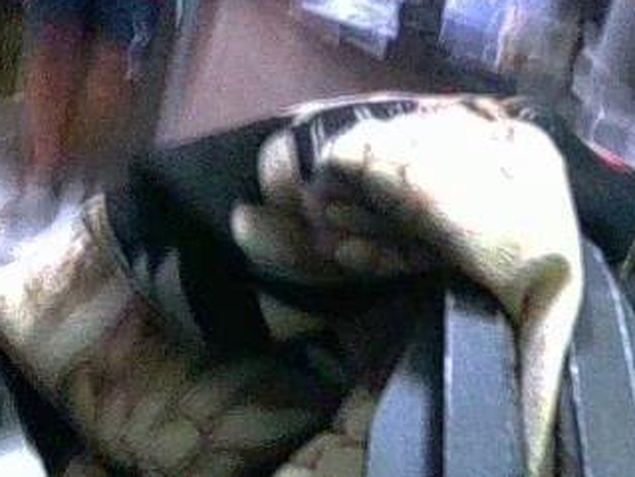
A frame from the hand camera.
(1) Could you tell me how far apart the surface at (270, 221) and the point at (362, 209) really are, in inches?
Solution: 0.7 in
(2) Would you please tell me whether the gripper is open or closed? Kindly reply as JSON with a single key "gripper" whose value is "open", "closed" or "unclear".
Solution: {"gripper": "unclear"}
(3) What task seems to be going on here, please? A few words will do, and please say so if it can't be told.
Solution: Can't be told; too blurry
(4) Quick one: depth of the point at (362, 209), in inches?
Solution: 3.8 in
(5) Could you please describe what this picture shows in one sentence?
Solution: A blurry close-up shows a pale, rounded shape with a narrow part hanging down over dark grey slats, beside black material and a lumpy pale surface, with what look like someone's legs in the background.
(6) Guess how far the surface at (80, 295) is from the lens. Report lengths in inches.
Solution: 5.4 in
